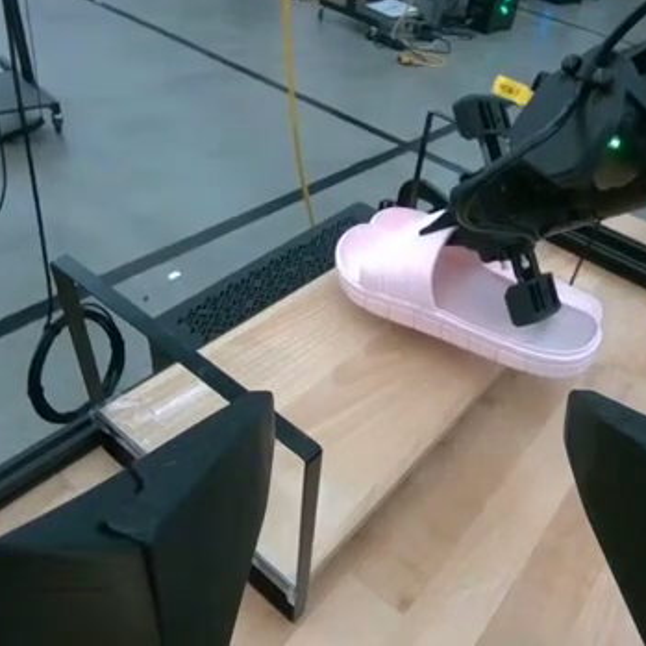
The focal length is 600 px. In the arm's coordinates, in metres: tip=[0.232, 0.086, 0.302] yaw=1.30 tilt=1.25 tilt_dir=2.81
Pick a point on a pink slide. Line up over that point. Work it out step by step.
Pink slide: pixel (419, 282)
Spot straight below the gripper: below the image
Gap right in the image ≈ 0.062 m
Gap up in the image ≈ 0.331 m
Image right, in the arm's axes = (cos(yaw), sin(yaw)) = (cos(1.30), sin(1.30)) = (0.267, 0.964)
Image up, in the arm's axes = (-sin(yaw), cos(yaw)) = (-0.964, 0.267)
Move = gap right * image right + gap up * image up = 0.062 * (0.267, 0.964) + 0.331 * (-0.964, 0.267) = (-0.303, 0.148) m
Target = tip + move = (0.232, 0.086) + (-0.303, 0.148) = (-0.071, 0.234) m
Length of the move = sqrt((-0.303)^2 + 0.148^2) = 0.337 m
Lined up before moving (within 0.02 m)? 0.337 >= 0.02, so no
